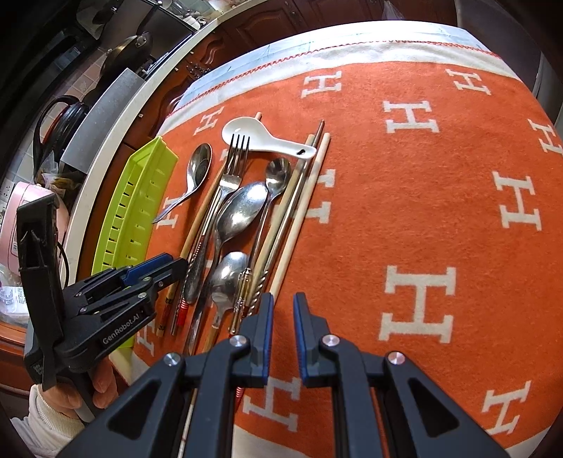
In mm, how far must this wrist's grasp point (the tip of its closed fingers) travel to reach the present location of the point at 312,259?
34

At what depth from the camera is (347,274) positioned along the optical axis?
0.417 ft

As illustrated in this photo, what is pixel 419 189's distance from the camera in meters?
0.12

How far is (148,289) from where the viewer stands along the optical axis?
13.8 cm

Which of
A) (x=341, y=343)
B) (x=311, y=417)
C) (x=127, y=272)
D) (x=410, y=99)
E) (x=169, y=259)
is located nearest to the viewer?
(x=341, y=343)

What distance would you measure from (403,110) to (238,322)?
8.61 inches

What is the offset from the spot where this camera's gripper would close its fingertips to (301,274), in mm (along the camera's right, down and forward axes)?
(12, -16, 11)

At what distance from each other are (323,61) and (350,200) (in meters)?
0.22

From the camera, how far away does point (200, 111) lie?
297 millimetres

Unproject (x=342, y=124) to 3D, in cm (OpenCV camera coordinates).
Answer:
(5.2, -10.2, 16.0)

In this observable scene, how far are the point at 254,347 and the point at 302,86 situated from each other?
10.02 inches

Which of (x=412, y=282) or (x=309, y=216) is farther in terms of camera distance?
(x=309, y=216)

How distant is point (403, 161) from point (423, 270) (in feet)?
0.26

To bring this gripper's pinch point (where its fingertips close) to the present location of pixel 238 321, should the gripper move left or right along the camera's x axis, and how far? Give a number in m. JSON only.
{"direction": "left", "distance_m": 0.032}

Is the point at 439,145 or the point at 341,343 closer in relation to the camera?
the point at 341,343

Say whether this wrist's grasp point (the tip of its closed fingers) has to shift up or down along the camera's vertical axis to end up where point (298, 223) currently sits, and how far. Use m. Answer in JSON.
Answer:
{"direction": "up", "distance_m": 0.050}

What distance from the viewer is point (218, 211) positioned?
0.18m

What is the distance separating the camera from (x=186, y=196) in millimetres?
211

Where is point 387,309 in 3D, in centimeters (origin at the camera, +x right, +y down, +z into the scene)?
(6.1, 3.8, 11.0)

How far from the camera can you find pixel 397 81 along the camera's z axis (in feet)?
0.48

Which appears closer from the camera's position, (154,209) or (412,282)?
(412,282)

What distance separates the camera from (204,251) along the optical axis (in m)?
0.18

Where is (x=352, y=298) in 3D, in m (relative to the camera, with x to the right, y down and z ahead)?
(0.042, 0.033, 0.122)

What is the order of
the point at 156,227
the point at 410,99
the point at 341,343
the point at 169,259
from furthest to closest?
the point at 156,227 > the point at 169,259 > the point at 410,99 > the point at 341,343

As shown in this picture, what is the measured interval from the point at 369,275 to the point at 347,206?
0.05 m

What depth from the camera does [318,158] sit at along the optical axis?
156 millimetres

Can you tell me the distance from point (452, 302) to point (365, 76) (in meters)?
0.22
